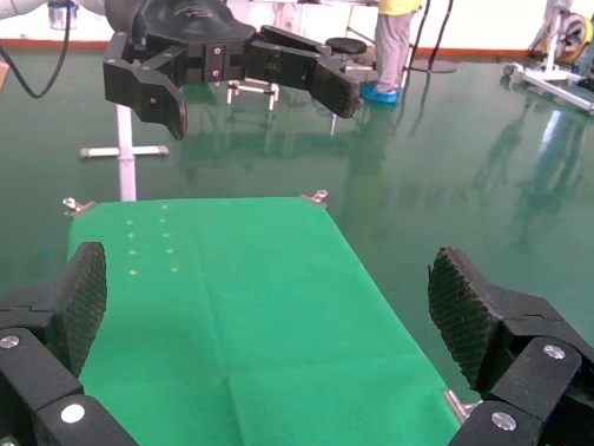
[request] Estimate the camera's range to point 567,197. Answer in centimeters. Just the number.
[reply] 246.9
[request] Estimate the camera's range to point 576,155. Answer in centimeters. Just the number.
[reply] 287.7
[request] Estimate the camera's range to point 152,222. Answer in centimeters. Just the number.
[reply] 108.1
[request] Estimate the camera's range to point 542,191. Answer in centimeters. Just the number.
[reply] 249.5
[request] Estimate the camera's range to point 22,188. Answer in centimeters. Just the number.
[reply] 195.6
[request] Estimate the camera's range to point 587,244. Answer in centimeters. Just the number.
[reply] 215.8
